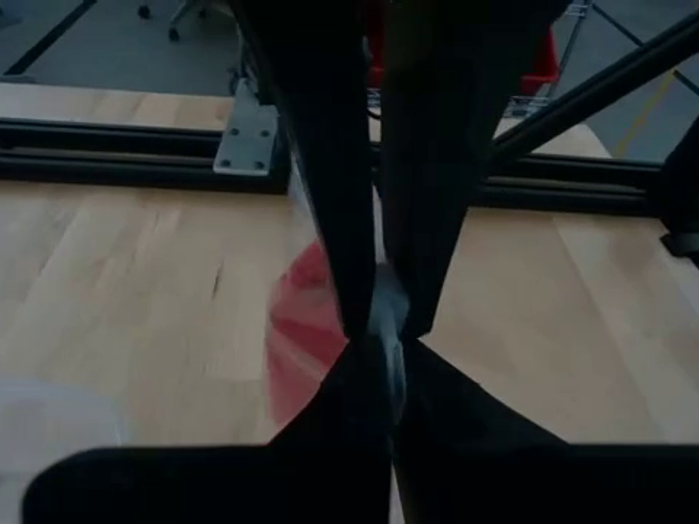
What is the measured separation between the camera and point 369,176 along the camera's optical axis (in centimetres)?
8.2

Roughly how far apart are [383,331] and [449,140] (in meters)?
0.040

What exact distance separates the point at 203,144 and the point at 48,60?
2.307 meters

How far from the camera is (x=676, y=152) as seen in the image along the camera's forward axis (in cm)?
44.2

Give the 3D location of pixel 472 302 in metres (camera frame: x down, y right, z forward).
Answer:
(0.031, 0.096, 0.368)

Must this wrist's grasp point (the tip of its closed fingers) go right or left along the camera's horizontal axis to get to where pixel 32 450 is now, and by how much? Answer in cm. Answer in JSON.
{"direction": "left", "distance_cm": 18.5}

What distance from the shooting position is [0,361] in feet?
0.961

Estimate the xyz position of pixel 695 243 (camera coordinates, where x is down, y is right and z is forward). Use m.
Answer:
(-0.017, 0.321, 0.435)

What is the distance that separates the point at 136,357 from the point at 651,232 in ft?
1.531

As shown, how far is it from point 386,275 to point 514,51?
45 millimetres

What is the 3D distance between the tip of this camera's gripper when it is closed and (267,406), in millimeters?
201

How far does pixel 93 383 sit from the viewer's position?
288 millimetres

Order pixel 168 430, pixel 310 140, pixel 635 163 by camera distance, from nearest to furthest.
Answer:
pixel 310 140
pixel 168 430
pixel 635 163

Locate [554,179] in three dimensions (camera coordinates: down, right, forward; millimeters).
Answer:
(-85, 211, 486)

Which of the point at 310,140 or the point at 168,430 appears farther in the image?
the point at 168,430

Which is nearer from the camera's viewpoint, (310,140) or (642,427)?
(310,140)

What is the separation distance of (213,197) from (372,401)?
388mm

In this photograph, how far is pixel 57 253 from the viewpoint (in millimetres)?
363

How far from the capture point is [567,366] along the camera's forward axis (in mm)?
333

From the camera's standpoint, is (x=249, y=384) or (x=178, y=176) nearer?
(x=249, y=384)

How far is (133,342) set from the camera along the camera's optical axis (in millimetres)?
313

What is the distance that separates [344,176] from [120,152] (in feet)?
1.445

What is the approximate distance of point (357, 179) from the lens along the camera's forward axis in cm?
8.2

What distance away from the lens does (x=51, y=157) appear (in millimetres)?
424

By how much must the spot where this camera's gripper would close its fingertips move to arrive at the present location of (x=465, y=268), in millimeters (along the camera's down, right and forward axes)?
(-14, 87, 285)

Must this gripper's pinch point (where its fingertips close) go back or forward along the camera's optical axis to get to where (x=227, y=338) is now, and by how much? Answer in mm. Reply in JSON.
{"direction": "forward", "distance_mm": 213}

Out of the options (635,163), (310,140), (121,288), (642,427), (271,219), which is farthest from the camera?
(635,163)
